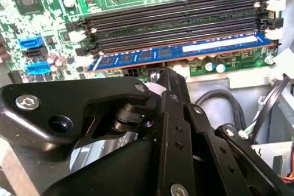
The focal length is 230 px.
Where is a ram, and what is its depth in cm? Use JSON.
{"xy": [174, 53], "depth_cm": 17.0}
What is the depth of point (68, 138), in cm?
6.6
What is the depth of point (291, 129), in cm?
19.0
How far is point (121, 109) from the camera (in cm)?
10.4
